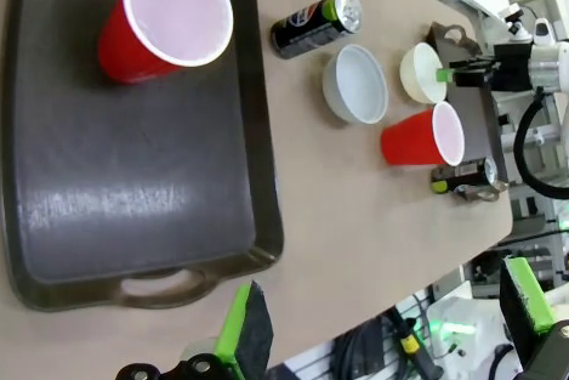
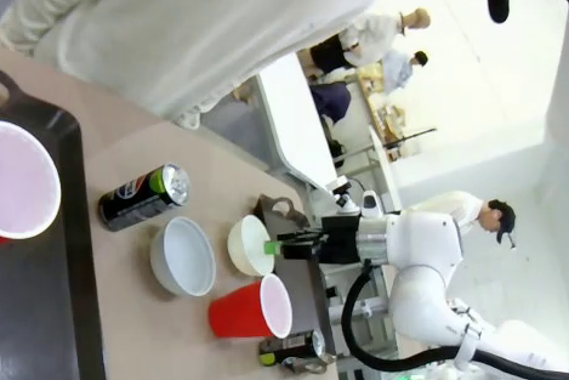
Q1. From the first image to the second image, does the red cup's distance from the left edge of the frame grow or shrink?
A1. Shrink.

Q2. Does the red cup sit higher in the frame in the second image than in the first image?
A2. No.

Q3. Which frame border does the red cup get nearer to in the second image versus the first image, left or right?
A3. Left.

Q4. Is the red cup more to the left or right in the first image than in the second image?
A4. Right.

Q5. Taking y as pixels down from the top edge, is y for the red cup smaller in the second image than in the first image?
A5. No.

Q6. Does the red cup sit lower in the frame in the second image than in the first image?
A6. Yes.

